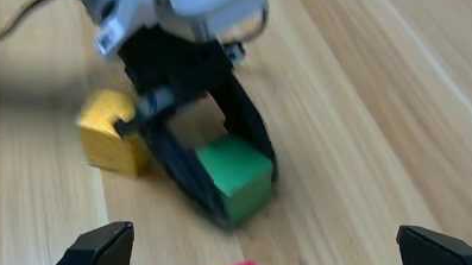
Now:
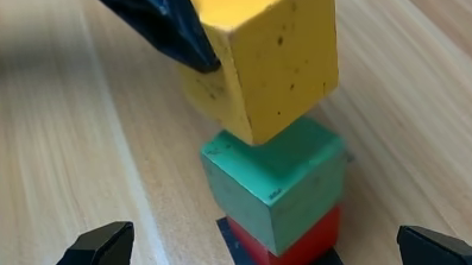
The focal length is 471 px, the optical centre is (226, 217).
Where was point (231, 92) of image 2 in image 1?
moved
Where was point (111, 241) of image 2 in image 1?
on the gripper
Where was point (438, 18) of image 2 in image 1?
[396, 147]
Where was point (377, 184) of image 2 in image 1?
out of view
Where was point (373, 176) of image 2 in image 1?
out of view
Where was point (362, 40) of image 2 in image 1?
[330, 154]
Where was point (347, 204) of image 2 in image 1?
out of view
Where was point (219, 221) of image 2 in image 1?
out of view
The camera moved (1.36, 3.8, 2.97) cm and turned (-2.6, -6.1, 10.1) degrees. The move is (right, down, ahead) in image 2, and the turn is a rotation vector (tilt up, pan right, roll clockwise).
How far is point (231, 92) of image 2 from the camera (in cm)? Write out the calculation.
Match in image 1: it moved, so can't triangulate
Estimated depth ≈ 14.1 cm
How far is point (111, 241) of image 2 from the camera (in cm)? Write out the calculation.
Match in image 1: it moves with the camera, so can't triangulate
Estimated depth ≈ 11.1 cm
